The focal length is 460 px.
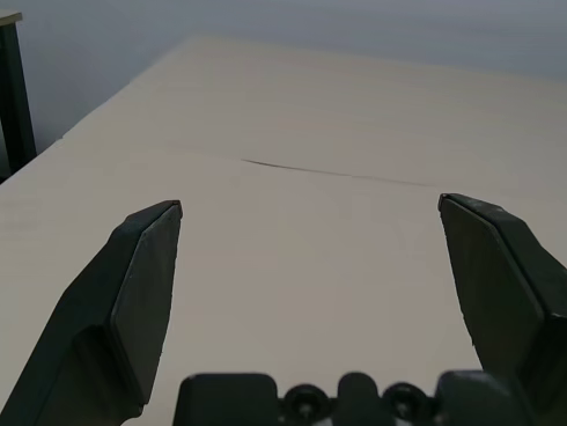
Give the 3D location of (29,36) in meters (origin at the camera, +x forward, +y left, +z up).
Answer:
(1.112, 0.638, 0.444)

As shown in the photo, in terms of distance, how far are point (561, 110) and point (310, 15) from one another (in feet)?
1.656

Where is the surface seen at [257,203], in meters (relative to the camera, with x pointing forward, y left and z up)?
(0.366, 0.021, 0.009)

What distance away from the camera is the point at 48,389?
0.069m

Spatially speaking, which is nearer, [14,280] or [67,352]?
[67,352]

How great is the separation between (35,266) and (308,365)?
0.171 meters

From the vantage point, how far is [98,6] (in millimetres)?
1029

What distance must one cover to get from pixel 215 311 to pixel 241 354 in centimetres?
3.3

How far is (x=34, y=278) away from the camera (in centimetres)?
26.2

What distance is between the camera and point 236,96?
0.580 m

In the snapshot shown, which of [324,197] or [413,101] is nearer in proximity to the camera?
[324,197]

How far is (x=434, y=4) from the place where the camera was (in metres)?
0.871

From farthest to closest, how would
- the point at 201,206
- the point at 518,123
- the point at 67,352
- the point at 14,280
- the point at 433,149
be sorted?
the point at 518,123 → the point at 433,149 → the point at 201,206 → the point at 14,280 → the point at 67,352

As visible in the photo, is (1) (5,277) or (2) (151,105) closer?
(1) (5,277)

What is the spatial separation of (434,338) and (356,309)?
0.046 meters

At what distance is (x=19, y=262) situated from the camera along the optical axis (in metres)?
0.272

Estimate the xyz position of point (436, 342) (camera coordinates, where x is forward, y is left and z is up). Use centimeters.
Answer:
(26.1, -8.6, -7.3)

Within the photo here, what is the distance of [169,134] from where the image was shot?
45.5cm

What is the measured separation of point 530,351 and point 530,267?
0.015m

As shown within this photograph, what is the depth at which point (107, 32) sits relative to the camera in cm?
105.6

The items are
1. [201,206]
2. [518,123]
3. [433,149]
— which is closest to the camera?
[201,206]

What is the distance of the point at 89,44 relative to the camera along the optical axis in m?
1.082

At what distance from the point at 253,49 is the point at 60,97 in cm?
65.2
